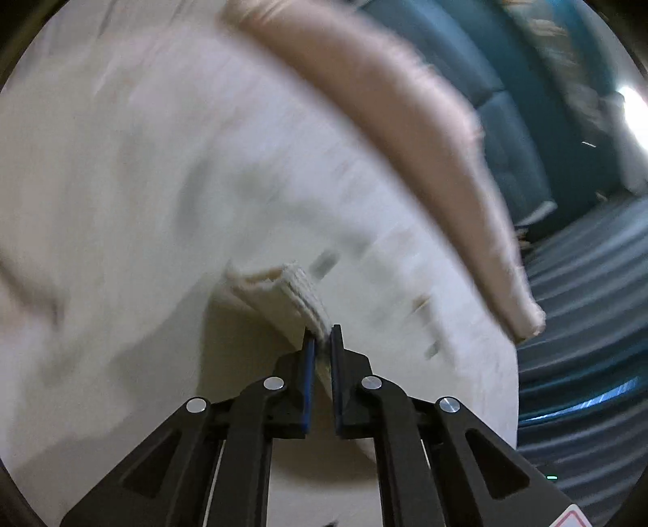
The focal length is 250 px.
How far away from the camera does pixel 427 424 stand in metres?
0.06

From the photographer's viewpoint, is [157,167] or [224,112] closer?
[157,167]

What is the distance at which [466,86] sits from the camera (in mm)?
1007

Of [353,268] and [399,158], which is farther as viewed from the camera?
[399,158]

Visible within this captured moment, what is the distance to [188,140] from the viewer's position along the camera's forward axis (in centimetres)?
20.9

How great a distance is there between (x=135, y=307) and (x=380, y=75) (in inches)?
24.09

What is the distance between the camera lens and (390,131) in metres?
0.51

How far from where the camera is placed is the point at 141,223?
154mm

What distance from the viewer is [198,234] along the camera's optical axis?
0.19m

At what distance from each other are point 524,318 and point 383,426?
117.4 cm

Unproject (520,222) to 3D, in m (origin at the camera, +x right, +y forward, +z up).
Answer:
(1.436, 1.402, 0.357)

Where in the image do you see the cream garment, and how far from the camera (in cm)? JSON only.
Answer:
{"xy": [169, 170], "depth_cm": 18.4}

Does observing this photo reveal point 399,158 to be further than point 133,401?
Yes

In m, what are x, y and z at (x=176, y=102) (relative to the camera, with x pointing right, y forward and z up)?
(-0.179, 0.210, 0.203)

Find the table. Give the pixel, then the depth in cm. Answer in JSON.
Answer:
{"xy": [243, 349], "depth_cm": 17.7}

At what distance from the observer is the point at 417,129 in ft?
1.59

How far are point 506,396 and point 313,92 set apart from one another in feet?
3.50

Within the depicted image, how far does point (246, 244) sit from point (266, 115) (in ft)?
0.76

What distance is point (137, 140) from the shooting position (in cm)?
16.6
